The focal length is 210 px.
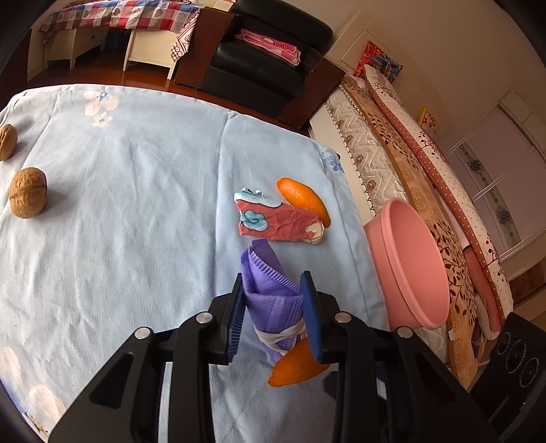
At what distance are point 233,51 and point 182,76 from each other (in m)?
0.347

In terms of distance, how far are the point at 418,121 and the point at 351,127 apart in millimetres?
1542

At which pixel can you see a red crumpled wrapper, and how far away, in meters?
(276, 222), 0.167 meters

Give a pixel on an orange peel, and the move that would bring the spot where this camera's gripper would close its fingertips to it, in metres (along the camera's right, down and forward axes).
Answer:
(293, 367), offset (0.012, 0.050, -0.027)

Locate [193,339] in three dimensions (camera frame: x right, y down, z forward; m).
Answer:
(-0.029, 0.041, 0.063)

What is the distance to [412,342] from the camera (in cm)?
5.8

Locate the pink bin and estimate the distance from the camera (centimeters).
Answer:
(409, 266), 37.1 centimeters

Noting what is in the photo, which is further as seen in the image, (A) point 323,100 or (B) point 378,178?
(A) point 323,100

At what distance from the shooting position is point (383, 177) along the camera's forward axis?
71.9 cm

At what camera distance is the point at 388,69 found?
4.016ft

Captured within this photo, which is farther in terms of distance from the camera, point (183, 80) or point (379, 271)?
point (183, 80)

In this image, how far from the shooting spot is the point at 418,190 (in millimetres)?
583

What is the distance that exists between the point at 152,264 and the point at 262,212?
0.293 feet

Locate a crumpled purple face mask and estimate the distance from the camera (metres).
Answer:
(269, 290), 0.111 metres

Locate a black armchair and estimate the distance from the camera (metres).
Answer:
(253, 61), 0.913 metres

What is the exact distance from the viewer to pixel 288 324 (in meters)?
0.112

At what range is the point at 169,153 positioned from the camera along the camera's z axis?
0.166 meters

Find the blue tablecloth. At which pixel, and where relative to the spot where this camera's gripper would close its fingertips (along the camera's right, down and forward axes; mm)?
[119,222], offset (-109, -37, -11)

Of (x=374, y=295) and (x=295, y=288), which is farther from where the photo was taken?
(x=374, y=295)

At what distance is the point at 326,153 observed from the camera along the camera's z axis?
283 mm

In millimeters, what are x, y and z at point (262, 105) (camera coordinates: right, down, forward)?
(-70, -751, 1170)

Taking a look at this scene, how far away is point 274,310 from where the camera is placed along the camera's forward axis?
10.8 centimetres

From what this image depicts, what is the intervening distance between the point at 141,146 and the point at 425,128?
254.0 cm
